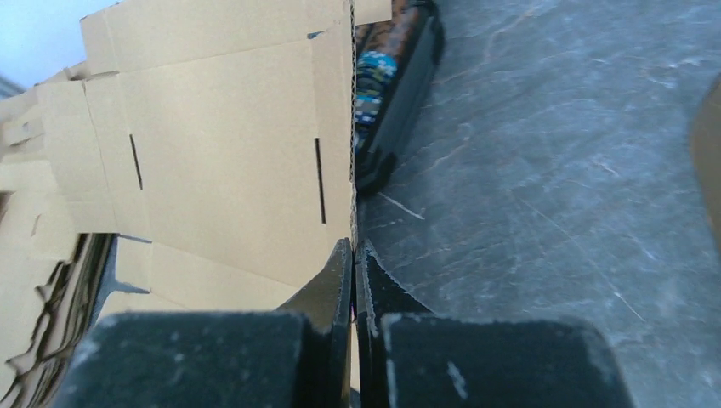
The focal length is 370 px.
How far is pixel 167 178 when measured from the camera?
0.338 metres

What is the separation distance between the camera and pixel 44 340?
1.423 feet

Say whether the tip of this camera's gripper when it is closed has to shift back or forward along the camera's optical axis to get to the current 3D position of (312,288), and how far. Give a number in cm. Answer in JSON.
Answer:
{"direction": "back", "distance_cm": 5.7}

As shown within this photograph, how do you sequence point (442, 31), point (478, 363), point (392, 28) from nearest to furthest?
point (478, 363)
point (392, 28)
point (442, 31)

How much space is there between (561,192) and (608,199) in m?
0.031

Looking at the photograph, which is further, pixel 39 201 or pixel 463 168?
pixel 39 201

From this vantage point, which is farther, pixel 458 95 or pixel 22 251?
pixel 22 251

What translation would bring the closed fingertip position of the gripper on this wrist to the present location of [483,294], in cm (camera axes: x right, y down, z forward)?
(9.6, 5.1, 12.9)

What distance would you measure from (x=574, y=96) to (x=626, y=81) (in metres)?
0.039

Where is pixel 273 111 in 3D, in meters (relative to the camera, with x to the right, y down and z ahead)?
(-0.062, -0.068, 0.266)

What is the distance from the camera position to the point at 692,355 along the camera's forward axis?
0.712 feet

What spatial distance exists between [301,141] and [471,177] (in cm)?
15.4

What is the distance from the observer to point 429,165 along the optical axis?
1.131 ft

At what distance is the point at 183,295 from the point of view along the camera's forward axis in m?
0.357

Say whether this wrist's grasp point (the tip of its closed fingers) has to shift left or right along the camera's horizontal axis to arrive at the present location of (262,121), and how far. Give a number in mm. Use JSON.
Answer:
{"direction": "left", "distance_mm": 70}

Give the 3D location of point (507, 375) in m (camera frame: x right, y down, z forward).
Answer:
(0.012, 0.014, 0.030)

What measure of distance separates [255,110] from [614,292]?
0.925 ft

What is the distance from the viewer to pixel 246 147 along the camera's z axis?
0.285 m

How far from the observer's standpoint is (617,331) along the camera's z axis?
236mm

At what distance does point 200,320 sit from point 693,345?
0.961ft

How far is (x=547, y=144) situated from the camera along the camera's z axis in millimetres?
307

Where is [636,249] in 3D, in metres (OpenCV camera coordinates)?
(0.191, 0.030, 0.250)

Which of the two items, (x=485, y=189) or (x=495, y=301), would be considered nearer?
(x=495, y=301)

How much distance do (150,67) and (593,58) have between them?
1.266ft

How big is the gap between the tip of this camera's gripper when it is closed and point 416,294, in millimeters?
168

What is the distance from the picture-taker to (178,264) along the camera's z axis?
1.184 ft

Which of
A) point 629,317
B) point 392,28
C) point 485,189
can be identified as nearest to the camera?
point 629,317
